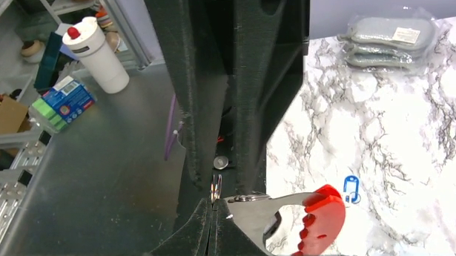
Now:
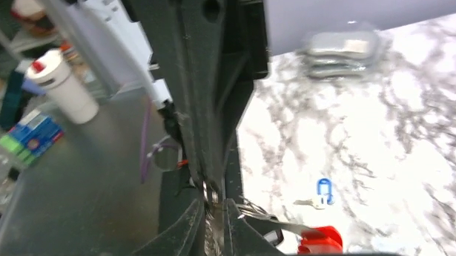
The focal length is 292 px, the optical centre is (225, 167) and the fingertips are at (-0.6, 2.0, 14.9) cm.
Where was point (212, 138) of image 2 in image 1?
[251, 141]
